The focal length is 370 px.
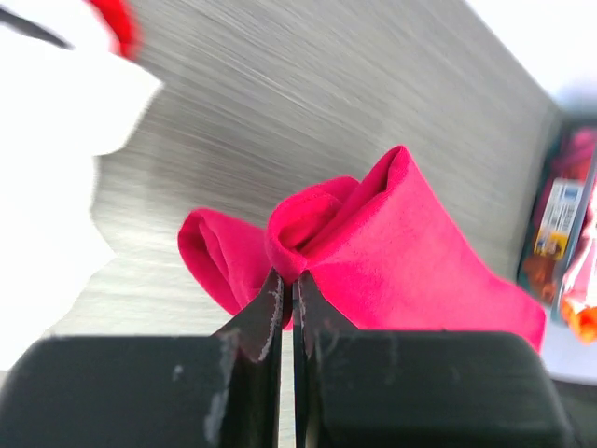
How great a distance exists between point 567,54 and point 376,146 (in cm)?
31.7

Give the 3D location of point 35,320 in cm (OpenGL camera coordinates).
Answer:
(-16.9, -6.1, -23.2)

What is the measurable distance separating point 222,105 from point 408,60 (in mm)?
235

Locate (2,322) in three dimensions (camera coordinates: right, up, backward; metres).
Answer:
(-0.181, -0.059, -0.221)

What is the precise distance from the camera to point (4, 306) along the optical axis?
220mm

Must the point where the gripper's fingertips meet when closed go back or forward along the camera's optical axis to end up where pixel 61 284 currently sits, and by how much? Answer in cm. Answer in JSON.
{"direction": "forward", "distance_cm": 9.4}

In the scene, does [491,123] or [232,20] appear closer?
[232,20]

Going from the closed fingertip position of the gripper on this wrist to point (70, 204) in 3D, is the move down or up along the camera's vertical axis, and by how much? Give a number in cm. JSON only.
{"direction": "up", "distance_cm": 3.2}

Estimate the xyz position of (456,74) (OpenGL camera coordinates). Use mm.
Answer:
(203, 196, -470)

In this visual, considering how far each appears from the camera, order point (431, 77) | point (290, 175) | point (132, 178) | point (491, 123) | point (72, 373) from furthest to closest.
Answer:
point (491, 123) → point (431, 77) → point (290, 175) → point (132, 178) → point (72, 373)

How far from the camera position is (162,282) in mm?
322

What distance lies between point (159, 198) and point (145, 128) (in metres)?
0.057

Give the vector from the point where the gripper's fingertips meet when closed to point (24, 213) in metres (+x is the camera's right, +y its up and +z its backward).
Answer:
(-0.166, 0.026, -0.074)

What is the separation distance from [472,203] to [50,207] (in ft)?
1.724

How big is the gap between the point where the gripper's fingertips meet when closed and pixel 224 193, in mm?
203

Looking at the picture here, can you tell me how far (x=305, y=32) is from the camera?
13.57 inches

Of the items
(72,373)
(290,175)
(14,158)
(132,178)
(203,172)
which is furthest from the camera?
(290,175)

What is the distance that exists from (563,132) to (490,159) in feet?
0.703

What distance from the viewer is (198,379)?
3.1cm

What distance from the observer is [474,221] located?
0.561m

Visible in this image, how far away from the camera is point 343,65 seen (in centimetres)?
37.6

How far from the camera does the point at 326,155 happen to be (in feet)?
1.269

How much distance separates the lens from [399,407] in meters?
0.030

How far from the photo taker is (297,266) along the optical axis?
12.9 cm

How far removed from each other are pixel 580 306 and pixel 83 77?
76.4cm

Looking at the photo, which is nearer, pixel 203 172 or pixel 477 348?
pixel 477 348

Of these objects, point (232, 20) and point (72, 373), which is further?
point (232, 20)
